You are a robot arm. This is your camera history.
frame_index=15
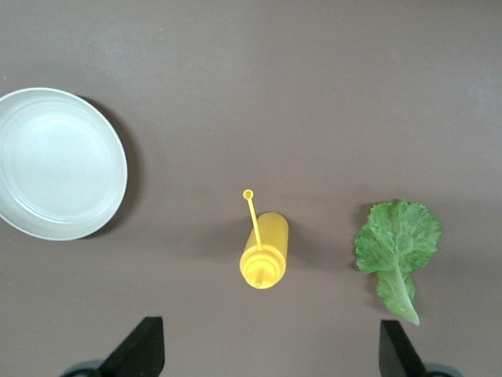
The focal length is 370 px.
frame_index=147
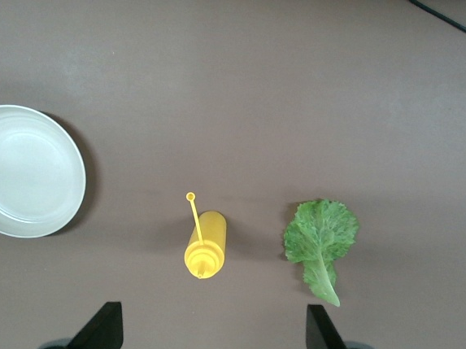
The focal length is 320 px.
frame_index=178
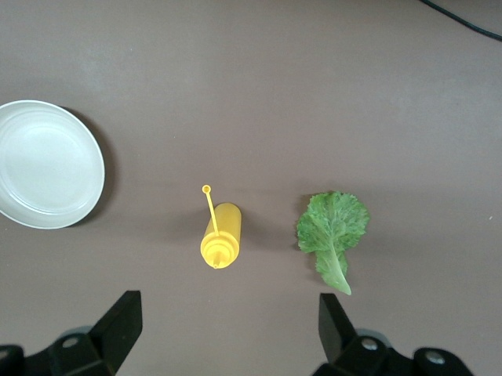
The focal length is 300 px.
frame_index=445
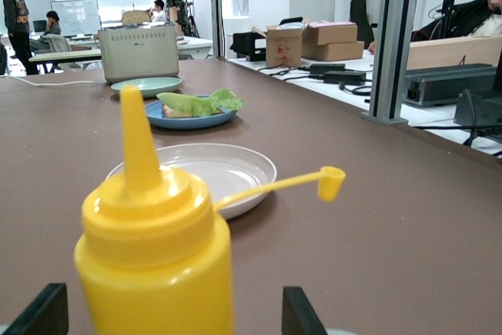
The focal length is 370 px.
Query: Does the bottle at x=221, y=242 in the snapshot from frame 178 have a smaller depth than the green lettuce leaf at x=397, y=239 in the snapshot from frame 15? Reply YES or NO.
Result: YES.
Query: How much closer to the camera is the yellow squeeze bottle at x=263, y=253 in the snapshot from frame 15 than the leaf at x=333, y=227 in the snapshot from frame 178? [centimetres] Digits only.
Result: 12.1
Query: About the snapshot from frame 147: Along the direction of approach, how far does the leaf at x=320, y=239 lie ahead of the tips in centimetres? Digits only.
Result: 33.0
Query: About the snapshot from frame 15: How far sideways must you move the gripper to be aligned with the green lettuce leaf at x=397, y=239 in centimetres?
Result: 14.8 to the right
